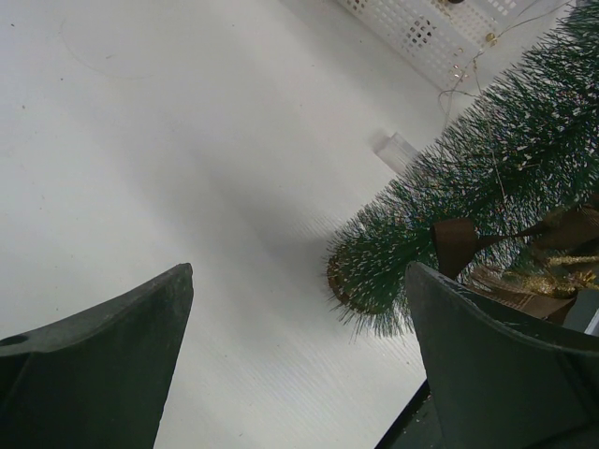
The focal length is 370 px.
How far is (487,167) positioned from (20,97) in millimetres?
458

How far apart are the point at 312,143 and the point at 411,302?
34.9 centimetres

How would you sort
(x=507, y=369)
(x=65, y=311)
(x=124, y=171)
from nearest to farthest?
(x=507, y=369) < (x=65, y=311) < (x=124, y=171)

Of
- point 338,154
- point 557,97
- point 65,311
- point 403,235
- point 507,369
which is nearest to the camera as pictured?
point 507,369

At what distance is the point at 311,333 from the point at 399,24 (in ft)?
1.370

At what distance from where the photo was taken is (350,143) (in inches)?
18.76

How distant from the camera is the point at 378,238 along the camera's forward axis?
0.882 ft

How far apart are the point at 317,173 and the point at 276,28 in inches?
8.36

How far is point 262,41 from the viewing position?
0.481 m

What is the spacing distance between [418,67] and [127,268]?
0.471 metres

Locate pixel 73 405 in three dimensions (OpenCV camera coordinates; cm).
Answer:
(-4.6, 3.5, 7.2)

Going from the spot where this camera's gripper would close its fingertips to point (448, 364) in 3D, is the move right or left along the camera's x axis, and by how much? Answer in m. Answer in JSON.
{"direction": "right", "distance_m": 0.045}

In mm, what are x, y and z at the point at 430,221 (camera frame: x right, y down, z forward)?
(78, -4, 224)

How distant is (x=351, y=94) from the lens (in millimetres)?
496

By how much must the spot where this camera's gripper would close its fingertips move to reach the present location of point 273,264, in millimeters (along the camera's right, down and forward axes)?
(-31, 24, 263)

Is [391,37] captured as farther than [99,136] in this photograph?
Yes

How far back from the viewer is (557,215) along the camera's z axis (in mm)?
173

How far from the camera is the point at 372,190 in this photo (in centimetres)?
46.8

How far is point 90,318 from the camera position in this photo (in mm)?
89

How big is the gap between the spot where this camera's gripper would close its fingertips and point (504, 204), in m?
0.118

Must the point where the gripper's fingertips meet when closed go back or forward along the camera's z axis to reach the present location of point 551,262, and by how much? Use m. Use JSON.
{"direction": "forward", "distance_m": 0.022}

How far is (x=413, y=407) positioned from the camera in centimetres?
41.3

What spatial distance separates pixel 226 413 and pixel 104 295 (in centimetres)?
17.0

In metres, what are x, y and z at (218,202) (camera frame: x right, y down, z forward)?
(-0.095, -0.028, 0.414)

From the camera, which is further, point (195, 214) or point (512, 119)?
point (195, 214)

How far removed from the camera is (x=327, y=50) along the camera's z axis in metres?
0.504

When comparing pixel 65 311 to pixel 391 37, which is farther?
pixel 391 37
